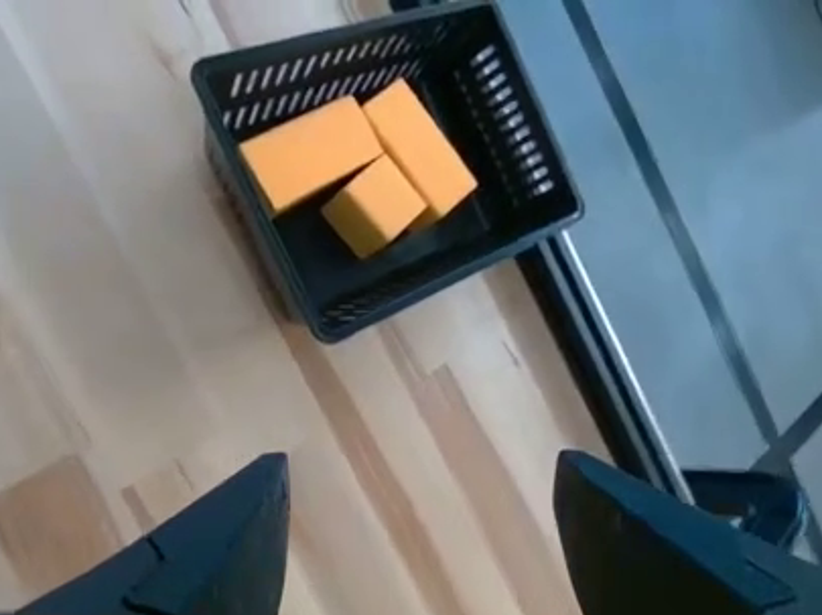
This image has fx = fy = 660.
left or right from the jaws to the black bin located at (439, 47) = Right.
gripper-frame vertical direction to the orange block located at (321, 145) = Up.
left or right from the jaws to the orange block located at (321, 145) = Left.
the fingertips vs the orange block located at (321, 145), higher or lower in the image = Lower.
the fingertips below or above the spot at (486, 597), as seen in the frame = Above.
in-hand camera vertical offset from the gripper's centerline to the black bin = 9 cm up.
